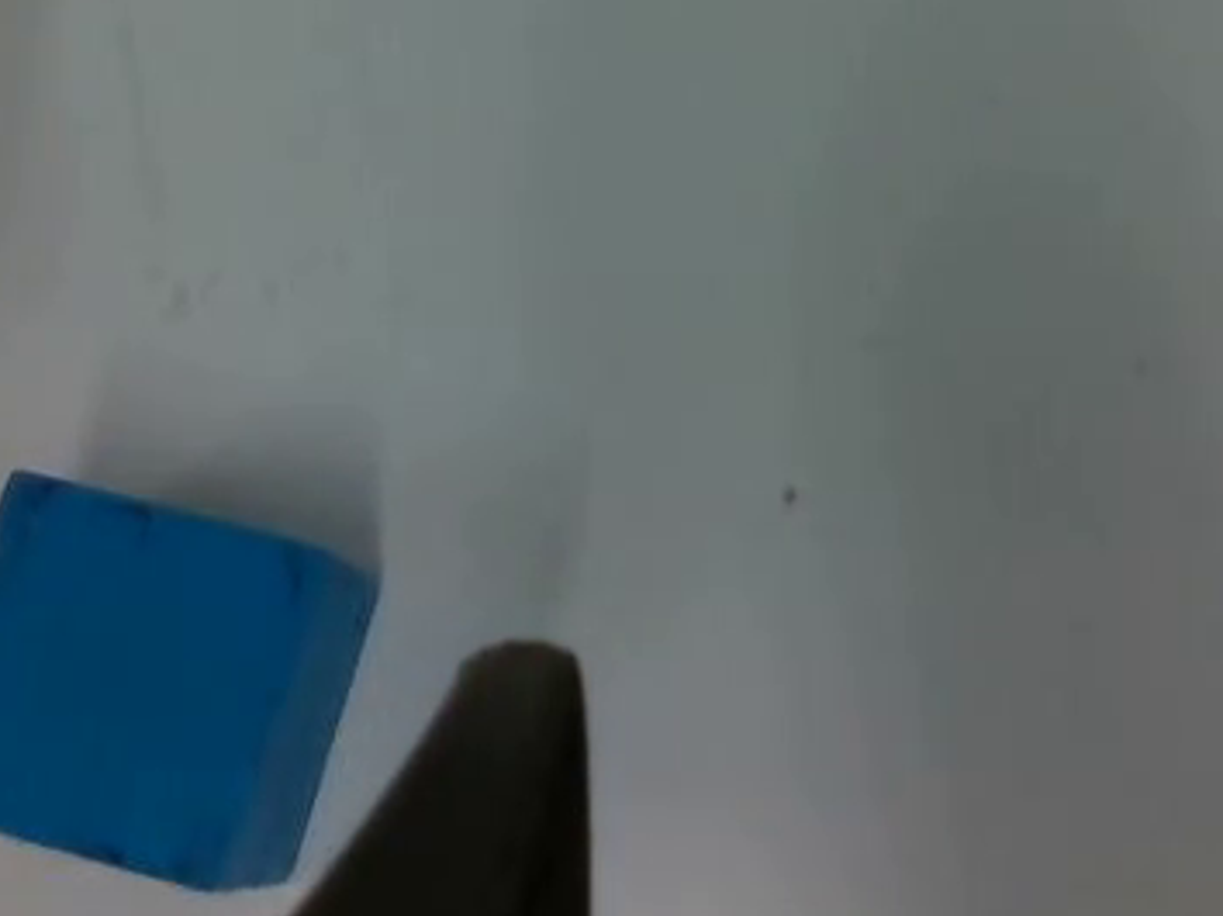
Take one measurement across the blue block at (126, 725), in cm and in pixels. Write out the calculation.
Actual span ≈ 4.8 cm
Endpoints: (89, 855), (187, 517)
Apparent span = √((187 − 89)² + (855 − 517)²) = 352 px
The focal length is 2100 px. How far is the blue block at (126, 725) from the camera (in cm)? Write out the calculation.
Distance = focal length × actual span ÷ apparent span = 2100 × 4.8 ÷ 352 = 28.6 cm
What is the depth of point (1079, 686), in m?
0.34
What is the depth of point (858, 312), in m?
0.36
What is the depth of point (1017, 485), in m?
0.35
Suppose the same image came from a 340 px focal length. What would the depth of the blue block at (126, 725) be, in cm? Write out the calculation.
Distance = focal length × actual span ÷ apparent span = 340 × 4.8 ÷ 352 = 4.6 cm
